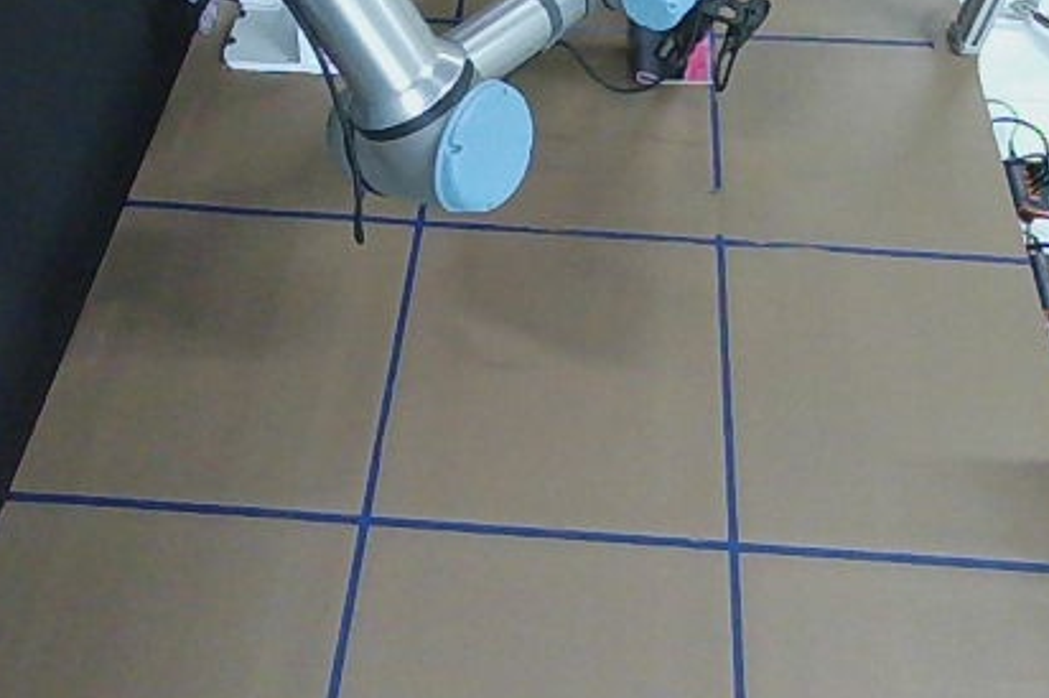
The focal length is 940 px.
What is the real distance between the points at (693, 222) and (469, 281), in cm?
31.1
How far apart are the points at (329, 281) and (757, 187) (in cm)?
58.6
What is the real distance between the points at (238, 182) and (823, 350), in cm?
80.7
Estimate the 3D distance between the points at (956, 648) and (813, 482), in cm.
20.8
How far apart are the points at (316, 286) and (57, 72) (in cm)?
45.2
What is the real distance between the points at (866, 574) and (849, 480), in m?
0.104
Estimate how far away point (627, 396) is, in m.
1.107
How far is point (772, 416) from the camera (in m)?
1.093
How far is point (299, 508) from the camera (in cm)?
102.9
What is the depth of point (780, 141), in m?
1.335
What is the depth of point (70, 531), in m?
1.014
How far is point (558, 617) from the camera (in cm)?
96.0
